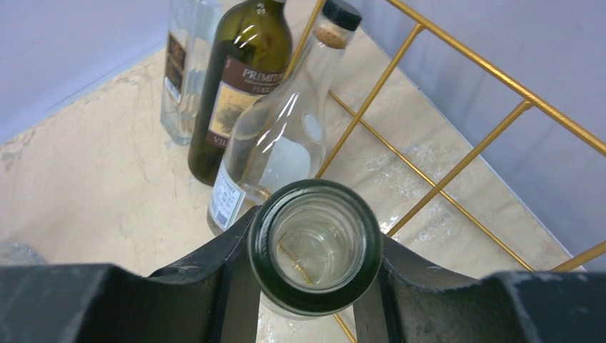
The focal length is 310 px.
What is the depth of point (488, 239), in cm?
34.6
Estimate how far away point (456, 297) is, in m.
0.045
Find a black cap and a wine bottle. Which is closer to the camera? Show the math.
Black cap: at (344, 21), depth: about 20.5 cm
Wine bottle: at (274, 156), depth: about 27.1 cm
Comparison: 20.5 < 27.1
Answer: black cap
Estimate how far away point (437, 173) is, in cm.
38.0
